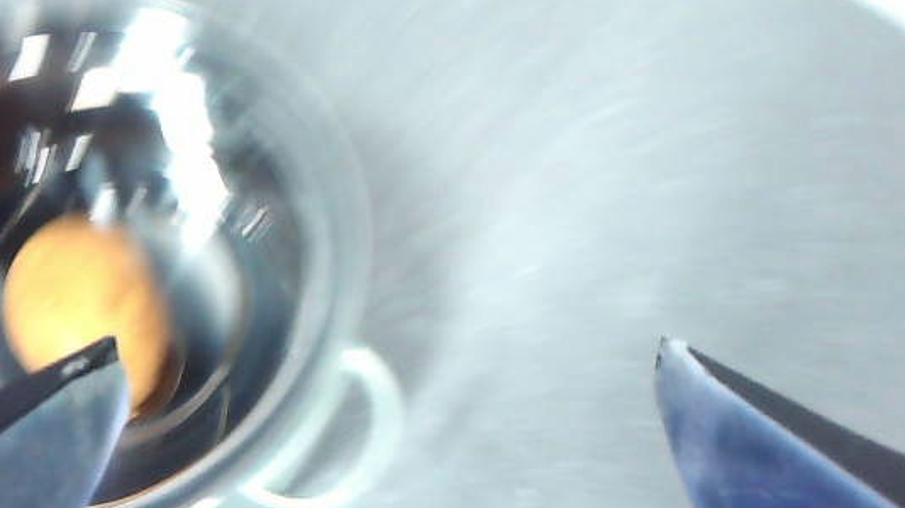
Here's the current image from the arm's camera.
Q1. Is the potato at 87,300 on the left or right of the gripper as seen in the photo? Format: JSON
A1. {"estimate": "left"}

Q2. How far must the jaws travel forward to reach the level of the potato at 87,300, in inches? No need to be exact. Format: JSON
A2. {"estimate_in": 7}

